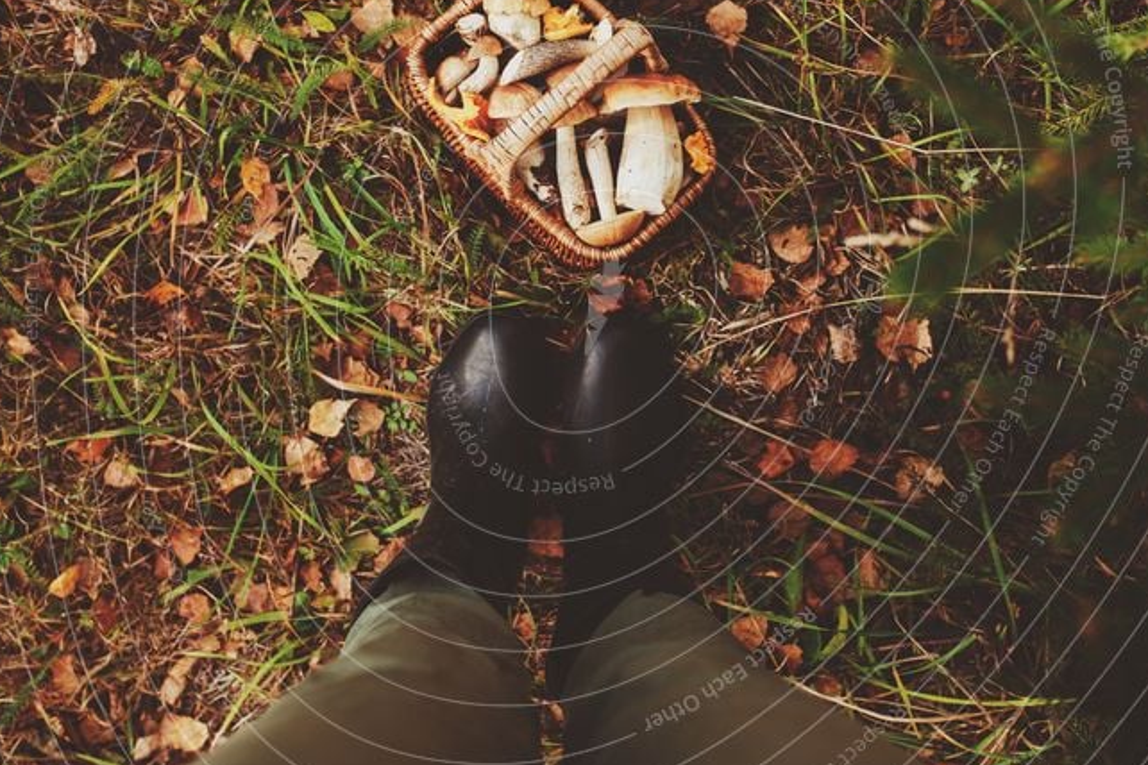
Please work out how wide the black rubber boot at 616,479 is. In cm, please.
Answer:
About 10.4 centimetres across.
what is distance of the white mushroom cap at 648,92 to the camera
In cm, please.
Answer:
The depth is 94.2 centimetres.
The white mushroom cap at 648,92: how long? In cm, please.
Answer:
7.9 centimetres.
